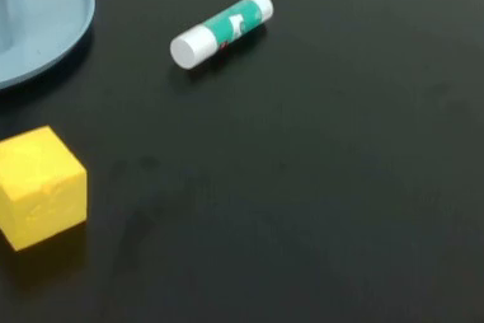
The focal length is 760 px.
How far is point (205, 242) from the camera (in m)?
0.361
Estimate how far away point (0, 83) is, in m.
0.410
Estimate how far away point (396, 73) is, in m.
0.493
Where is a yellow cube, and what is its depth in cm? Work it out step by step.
Pixel: (32, 178)
Endpoints: (11, 137), (55, 233)
Size in pixels = √((55 - 11)² + (233 - 137)²) = 106 px
Physical size ≈ 4.8 cm
Depth = focal length · physical size / size in pixels = 760 · 4.8 / 106 = 34.4 cm
